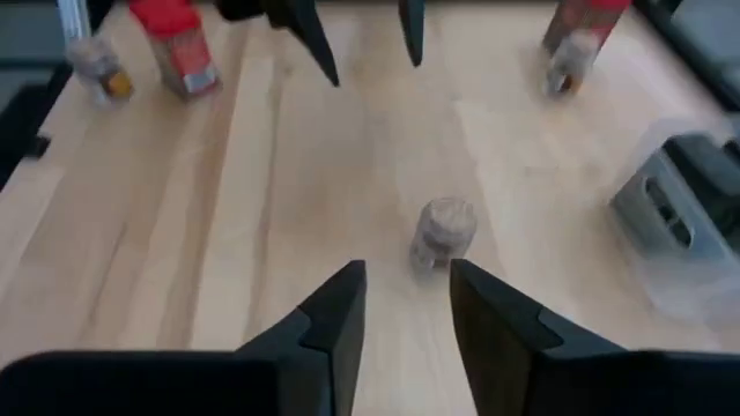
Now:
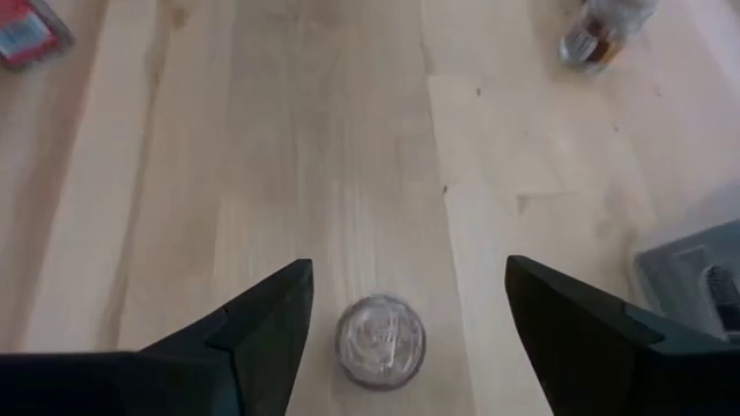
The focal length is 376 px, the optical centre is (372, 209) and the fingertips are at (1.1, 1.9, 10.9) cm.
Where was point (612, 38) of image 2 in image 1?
[574, 74]
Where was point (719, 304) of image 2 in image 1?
[659, 206]
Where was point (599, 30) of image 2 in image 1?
[565, 69]
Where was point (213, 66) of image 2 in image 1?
[313, 99]
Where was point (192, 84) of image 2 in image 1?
[301, 109]
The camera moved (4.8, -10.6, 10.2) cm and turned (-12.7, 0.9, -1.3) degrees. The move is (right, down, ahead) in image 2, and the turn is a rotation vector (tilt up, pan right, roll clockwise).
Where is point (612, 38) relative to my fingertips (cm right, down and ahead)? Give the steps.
Match in image 1: (574, 74)
Lens distortion: small
Without the rotation = (574, 74) rotated by (12.7, -0.9, 1.3) degrees = (593, -23)
Disparity in y = -23 - 38 = -61 px
Pixels from centre = -23 - 209 = -232 px
Depth = (focal length · move down - pixels from centre · move ahead) / disparity = (376 · (-10.6) - (-232) · 10.2) / (-61) = (-3985.6 - (-2366.4)) / (-61) = -1619.2 / (-61) = 26.5 cm
Right of the camera ≈ 17.1 cm
Down from the camera ≈ -12.2 cm
Offset = (right, down, depth) - fingertips = (17.1, -12.2, 26.5) - (1.1, 1.9, 10.9) = (16.0, -14.1, 15.6) cm
Between the fingers? no
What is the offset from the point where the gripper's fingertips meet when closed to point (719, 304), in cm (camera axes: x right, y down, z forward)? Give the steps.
Match in image 1: (659, 206)
Lens distortion: small
Without the rotation = (659, 206) rotated by (12.7, -0.9, 1.3) degrees = (658, 128)
Disparity in y = 128 - 304 = -176 px
Pixels from centre = 128 - 209 = -81 px
Depth = (focal length · move down - pixels from centre · move ahead) / disparity = (376 · (-10.6) - (-81) · 10.2) / (-176) = (-3985.6 - (-826.2)) / (-176) = -3159.4 / (-176) = 18.0 cm
Right of the camera ≈ 16.8 cm
Down from the camera ≈ 4.6 cm
Offset = (right, down, depth) - fingertips = (16.8, 4.6, 18.0) - (1.1, 1.9, 10.9) = (15.7, 2.7, 7.1) cm
Between the fingers? no
